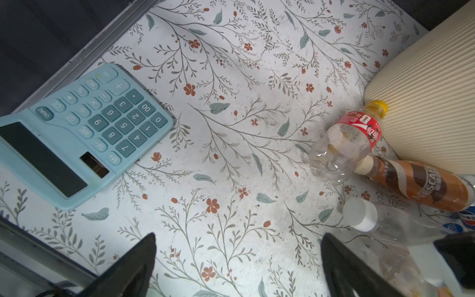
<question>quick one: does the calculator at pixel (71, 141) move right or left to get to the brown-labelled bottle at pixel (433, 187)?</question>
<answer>right</answer>
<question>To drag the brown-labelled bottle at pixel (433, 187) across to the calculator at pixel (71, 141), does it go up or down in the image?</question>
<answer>up</answer>
